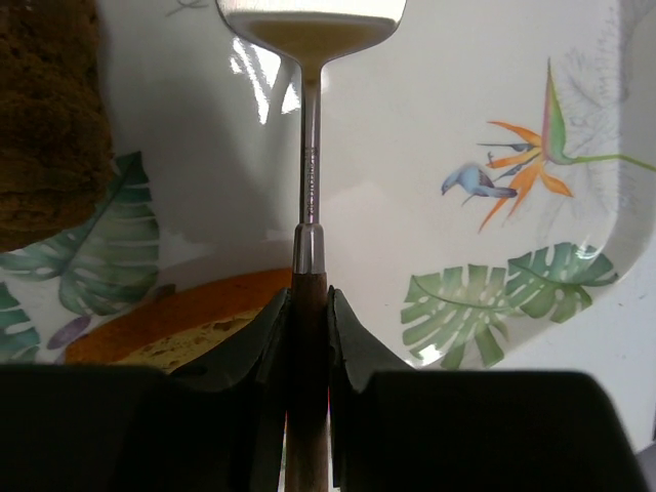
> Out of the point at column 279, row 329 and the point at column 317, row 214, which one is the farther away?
the point at column 317, row 214
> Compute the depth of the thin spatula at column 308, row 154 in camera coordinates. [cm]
12.3 cm
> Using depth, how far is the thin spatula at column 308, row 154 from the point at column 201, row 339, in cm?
8.1 cm
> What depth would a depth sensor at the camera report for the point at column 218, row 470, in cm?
5.6 cm
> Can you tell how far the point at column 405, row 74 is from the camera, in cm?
15.0 cm
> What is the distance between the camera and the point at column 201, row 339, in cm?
15.1 cm
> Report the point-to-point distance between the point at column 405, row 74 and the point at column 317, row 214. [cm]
6.9 cm
